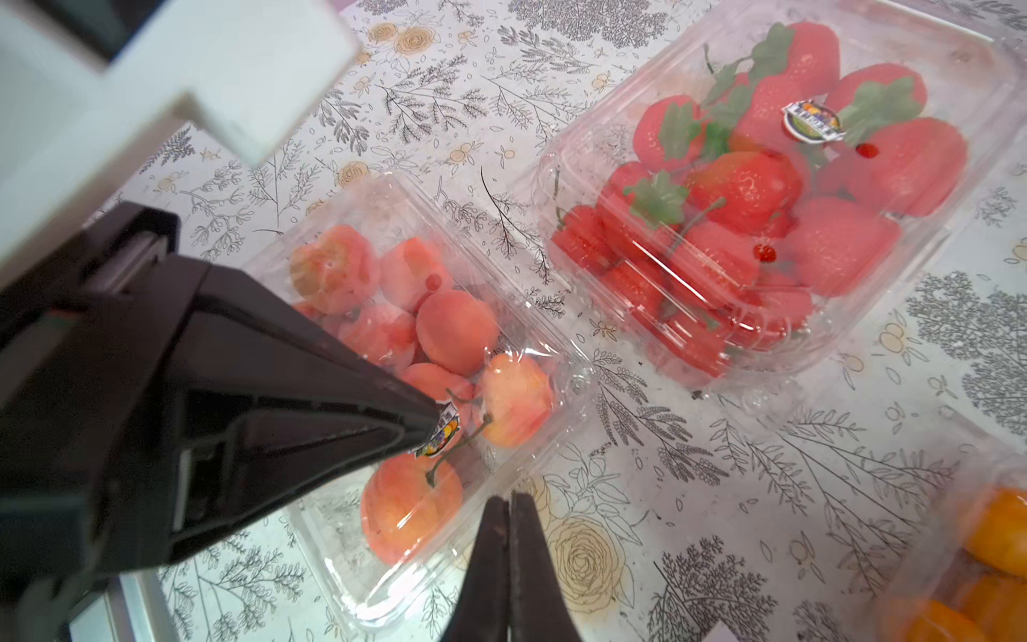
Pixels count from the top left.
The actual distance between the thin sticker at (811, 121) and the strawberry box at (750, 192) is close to 3.2 centimetres.
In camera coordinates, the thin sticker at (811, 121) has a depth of 14.8 centimetres.
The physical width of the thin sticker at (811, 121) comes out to 2.1 centimetres.
